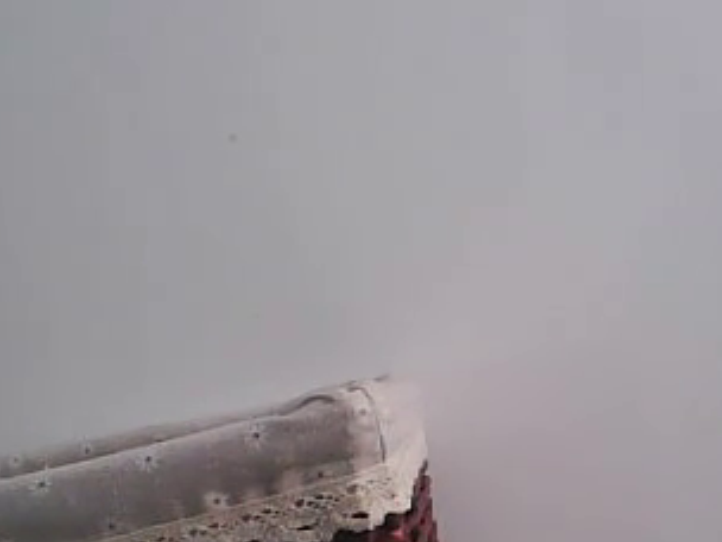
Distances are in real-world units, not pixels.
distance from the spot at pixel [466, 386] to the spot at pixel [471, 169] is roughly 13 cm
The 3D distance between the spot at pixel [613, 533] and the spot at pixel [632, 55] comes to 29 cm.
The distance between the lens and the spot at pixel [706, 82] is 69 cm.
